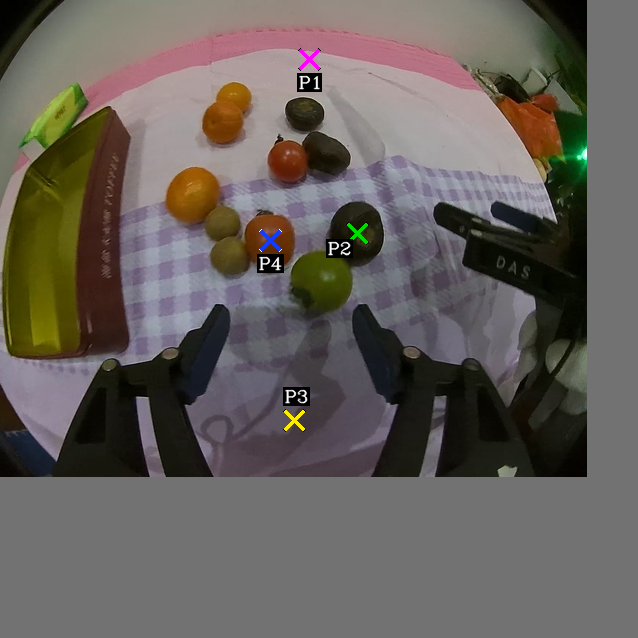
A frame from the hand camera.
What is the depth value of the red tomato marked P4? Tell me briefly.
Roughly 12.9 cm from the viewpoint.
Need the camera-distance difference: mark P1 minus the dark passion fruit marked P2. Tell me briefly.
Something like 10.0 cm.
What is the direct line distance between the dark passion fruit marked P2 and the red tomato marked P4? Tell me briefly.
They're about 5.3 cm apart.
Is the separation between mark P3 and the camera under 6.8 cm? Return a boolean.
false
